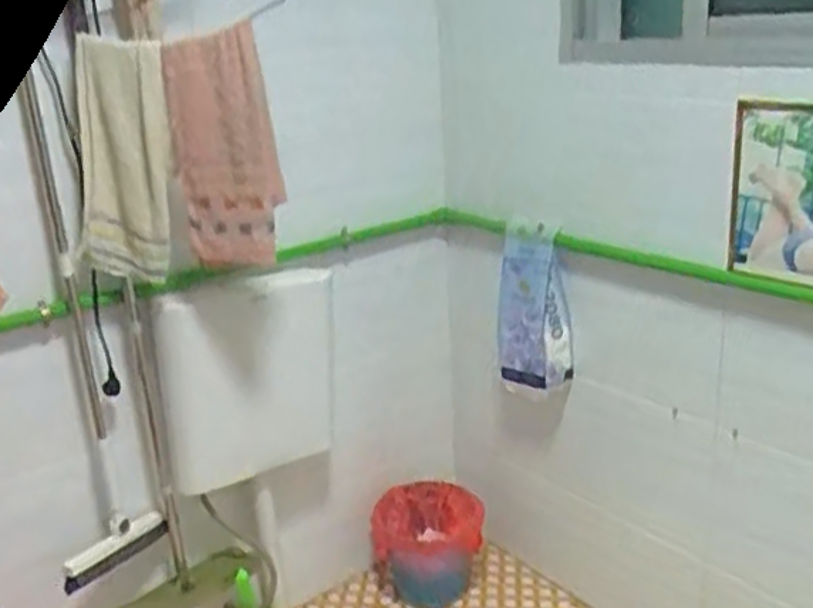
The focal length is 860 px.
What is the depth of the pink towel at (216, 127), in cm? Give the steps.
Opposite edges: (202, 37), (247, 265)
True size ≈ 38.9 cm
Apparent size = sqrt((247 - 202)^2 + (265 - 37)^2) = 232 px
Depth = focal length * true size / apparent size = 860 * 38.9 / 232 = 144.2 cm
